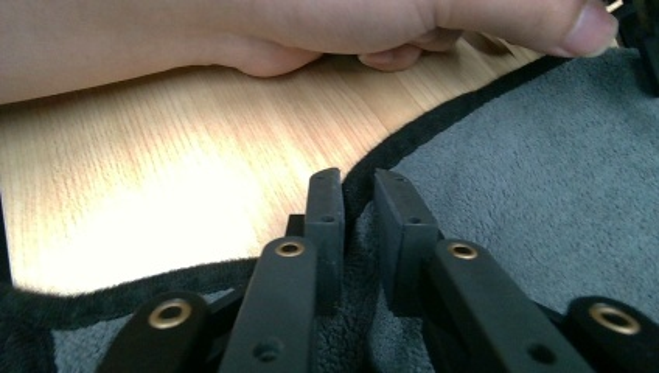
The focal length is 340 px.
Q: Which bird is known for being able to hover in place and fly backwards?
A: The hummingbird
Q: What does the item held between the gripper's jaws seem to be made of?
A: It seems to be made of a soft, fuzzy fabric.
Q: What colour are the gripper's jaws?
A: The gripper's jaws are black.
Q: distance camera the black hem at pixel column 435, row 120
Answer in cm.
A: 13.9 cm.
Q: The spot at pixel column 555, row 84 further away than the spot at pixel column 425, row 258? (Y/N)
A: Y.
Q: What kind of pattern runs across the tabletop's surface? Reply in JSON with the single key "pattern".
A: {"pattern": "wood grain"}
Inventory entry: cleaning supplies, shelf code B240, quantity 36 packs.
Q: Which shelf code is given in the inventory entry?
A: The shelf code is B240.
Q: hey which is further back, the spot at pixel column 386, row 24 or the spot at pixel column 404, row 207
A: The spot at pixel column 386, row 24.
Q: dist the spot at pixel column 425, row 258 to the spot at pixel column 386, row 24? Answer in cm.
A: 7.8 cm.
